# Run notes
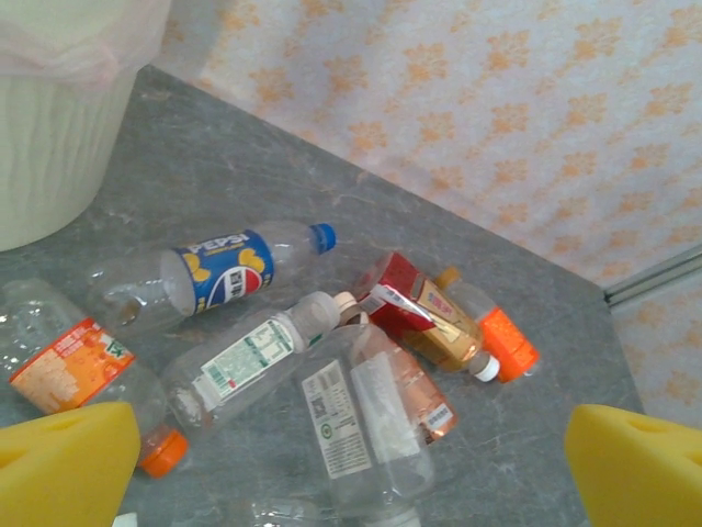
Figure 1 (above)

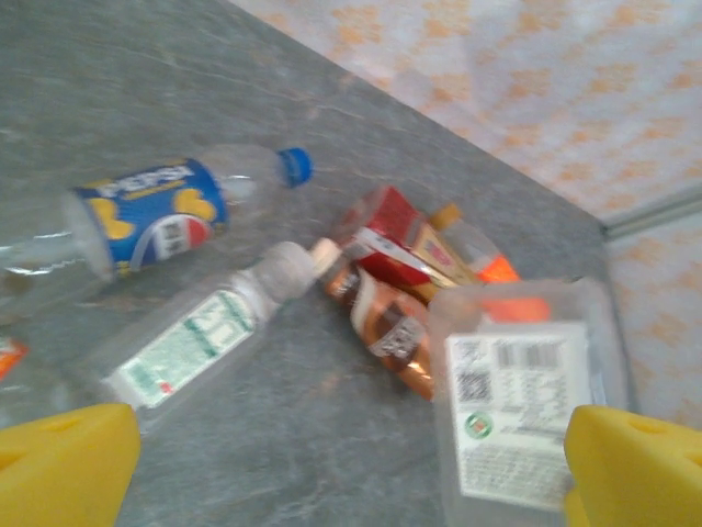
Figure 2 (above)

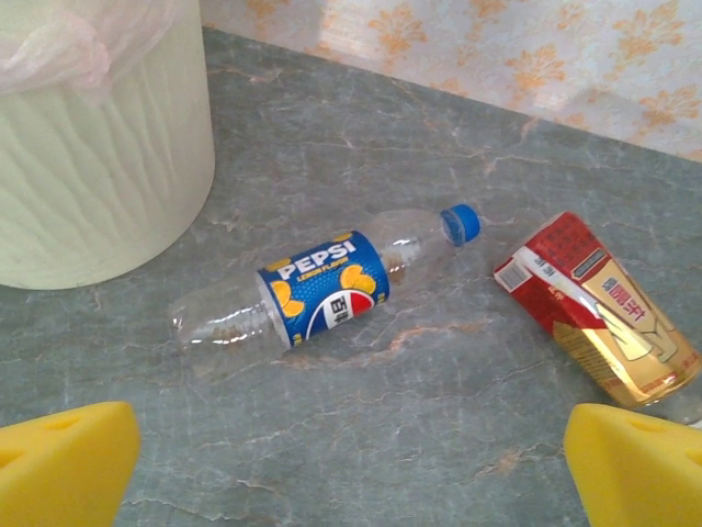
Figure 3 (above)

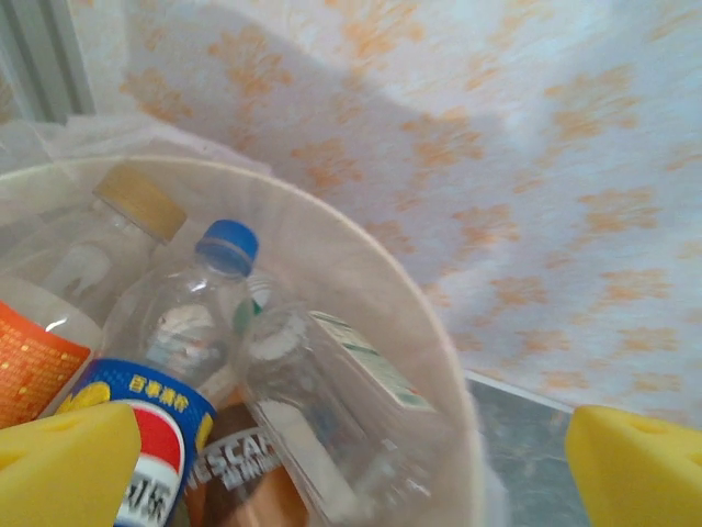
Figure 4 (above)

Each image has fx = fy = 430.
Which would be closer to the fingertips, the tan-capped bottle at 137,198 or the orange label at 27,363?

orange label

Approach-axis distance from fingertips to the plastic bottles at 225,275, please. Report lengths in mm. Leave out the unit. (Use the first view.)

238

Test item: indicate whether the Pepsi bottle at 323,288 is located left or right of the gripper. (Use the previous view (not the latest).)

left

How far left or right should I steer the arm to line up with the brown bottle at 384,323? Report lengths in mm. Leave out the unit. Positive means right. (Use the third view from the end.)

25

